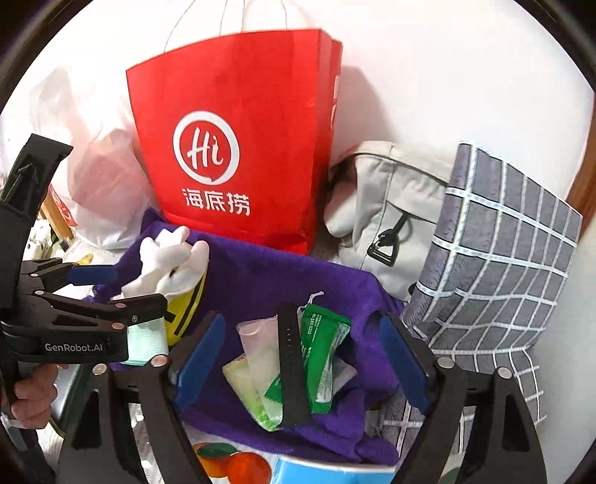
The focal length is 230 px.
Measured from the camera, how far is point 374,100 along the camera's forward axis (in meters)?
0.238

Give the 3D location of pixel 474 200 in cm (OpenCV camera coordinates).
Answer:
(13.2, -4.1, 13.8)

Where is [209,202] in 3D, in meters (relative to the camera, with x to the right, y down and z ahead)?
(-0.112, -0.061, 0.256)

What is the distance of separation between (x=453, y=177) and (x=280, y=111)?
0.152m

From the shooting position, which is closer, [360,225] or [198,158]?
[198,158]

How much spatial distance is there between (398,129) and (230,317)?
319 millimetres

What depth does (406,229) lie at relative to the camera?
0.222 metres

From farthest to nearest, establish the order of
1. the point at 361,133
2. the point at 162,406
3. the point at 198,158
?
the point at 361,133
the point at 198,158
the point at 162,406

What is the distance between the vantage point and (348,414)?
15.8 centimetres

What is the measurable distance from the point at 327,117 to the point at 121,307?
0.245 metres

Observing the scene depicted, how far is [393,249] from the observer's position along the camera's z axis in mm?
233

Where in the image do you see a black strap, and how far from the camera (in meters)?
(294,365), 0.185 meters

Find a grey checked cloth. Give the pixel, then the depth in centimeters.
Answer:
[499,253], 14.9 centimeters

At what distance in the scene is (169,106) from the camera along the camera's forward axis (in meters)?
0.173

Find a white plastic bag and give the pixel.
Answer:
(101, 179)

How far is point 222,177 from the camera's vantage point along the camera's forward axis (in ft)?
0.740

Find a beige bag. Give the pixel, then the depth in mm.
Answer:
(387, 216), 229 mm

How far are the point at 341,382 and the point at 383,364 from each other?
0.137ft

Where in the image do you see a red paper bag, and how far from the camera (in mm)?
(238, 142), 193 mm

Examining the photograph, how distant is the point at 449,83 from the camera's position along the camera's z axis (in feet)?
0.621

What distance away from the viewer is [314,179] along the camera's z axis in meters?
0.223

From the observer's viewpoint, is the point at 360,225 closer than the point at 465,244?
No
